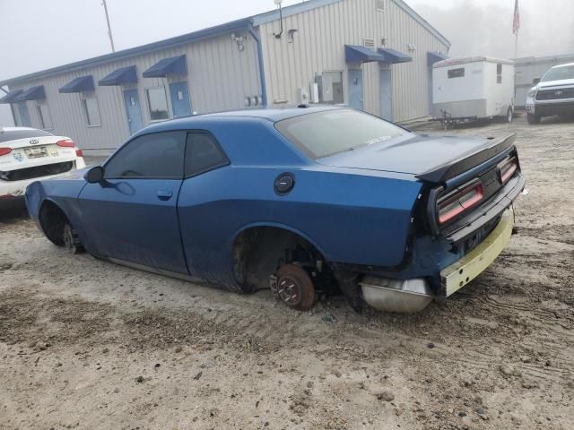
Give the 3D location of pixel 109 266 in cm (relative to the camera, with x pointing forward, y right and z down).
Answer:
(483, -184, 54)

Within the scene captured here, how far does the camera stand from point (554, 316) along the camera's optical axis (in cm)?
307

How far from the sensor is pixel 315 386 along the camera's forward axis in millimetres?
2594

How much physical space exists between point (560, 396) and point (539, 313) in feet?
2.93

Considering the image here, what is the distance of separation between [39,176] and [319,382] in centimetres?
630

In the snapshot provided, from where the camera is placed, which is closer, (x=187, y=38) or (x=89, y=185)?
(x=89, y=185)

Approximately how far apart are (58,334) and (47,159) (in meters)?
4.67

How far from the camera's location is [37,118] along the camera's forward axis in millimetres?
21266

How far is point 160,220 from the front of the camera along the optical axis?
3725 mm

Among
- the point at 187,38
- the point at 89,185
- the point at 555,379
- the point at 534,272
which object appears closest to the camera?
the point at 555,379

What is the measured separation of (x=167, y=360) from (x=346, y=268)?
51.3 inches

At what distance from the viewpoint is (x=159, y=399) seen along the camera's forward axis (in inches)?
103

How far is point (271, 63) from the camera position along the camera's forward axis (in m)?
12.1

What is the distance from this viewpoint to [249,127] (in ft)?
11.0

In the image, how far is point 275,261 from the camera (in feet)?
11.5

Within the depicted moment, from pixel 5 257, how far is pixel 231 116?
366cm

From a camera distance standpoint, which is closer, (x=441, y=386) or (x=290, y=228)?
(x=441, y=386)

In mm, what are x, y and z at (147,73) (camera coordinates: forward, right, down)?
(13555, -4071, -4124)

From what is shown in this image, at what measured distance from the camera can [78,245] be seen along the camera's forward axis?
5.16 meters

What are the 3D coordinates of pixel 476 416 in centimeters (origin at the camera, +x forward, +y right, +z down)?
(225, 92, 98)

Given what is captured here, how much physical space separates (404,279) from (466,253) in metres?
0.53

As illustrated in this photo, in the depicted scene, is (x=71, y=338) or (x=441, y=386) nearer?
(x=441, y=386)

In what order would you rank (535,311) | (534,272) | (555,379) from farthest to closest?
(534,272) > (535,311) > (555,379)
